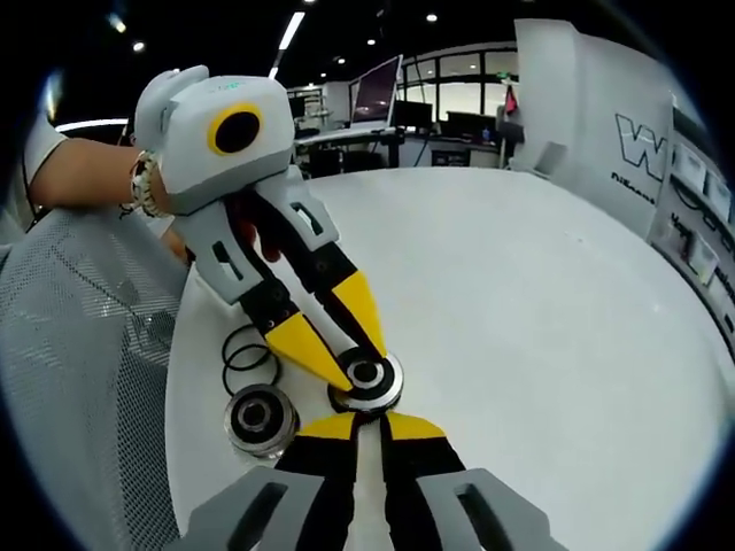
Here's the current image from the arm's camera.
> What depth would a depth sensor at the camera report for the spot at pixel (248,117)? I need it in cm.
Approximately 7.4 centimeters
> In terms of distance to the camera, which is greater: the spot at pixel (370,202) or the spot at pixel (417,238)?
The spot at pixel (370,202)
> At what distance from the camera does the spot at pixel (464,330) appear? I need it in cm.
Approximately 17.5 centimeters
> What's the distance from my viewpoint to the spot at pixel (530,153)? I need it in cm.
Approximately 151.2 centimeters
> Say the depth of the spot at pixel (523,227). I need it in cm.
Approximately 32.6 centimeters
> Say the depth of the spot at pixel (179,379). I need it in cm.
Approximately 13.3 centimeters
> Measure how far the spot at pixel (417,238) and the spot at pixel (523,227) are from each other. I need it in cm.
Approximately 19.8 centimeters
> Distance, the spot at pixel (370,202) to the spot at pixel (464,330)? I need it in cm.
Approximately 27.0 centimeters
